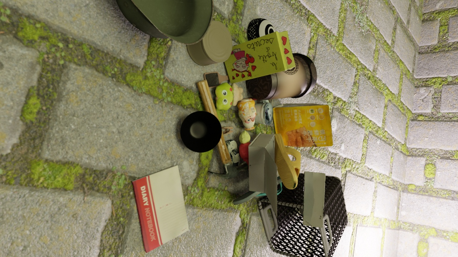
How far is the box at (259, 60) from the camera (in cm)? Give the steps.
Edges: (224, 64), (291, 48)
Physical size across the line of sight: about 21.9 cm
Size in pixels = sqrt((291 - 224)^2 + (64 - 48)^2) = 69 px
Focal length: about 330 px
Depth = focal length * physical size / size in pixels = 330 * 21.9 / 69 = 104.7 cm
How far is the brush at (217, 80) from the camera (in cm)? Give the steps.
Edges: (204, 79), (227, 76)
Physical size across the line of sight: about 7.9 cm
Size in pixels = sqrt((227 - 204)^2 + (79 - 76)^2) = 23 px
Depth = focal length * physical size / size in pixels = 330 * 7.9 / 23 = 113.3 cm
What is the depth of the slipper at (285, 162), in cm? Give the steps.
Edges: (275, 134), (293, 189)
Physical size across the line of sight: about 21.1 cm
Size in pixels = sqrt((293 - 275)^2 + (189 - 134)^2) = 58 px
Depth = focal length * physical size / size in pixels = 330 * 21.1 / 58 = 120.1 cm
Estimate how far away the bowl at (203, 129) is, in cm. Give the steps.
Edges: (179, 132), (222, 132)
Physical size across the line of sight: about 12.7 cm
Size in pixels = 222 - 179 = 43 px
Depth = focal length * physical size / size in pixels = 330 * 12.7 / 43 = 97.5 cm
